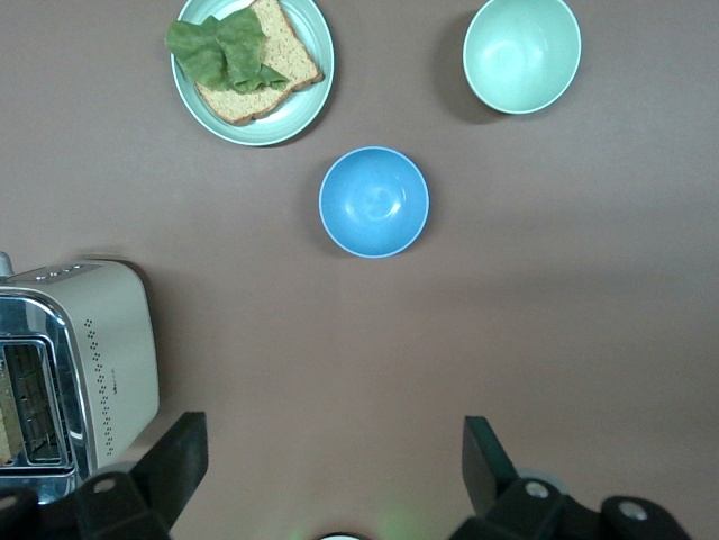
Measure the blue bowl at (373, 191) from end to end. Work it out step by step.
Physical size ≈ 13.5 cm
Opposite edges: (374, 146), (374, 257)
Size in the image = 257 - 146 = 111 px
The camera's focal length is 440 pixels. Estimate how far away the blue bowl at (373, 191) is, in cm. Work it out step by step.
Distance = focal length * physical size / size in the image = 440 * 13.5 / 111 = 53.5 cm
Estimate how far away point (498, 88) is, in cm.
54.6
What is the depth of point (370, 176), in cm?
55.7
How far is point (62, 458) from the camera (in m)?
0.482
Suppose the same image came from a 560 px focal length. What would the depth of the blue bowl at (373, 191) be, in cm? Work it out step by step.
Distance = focal length * physical size / size in the image = 560 * 13.5 / 111 = 68.1 cm
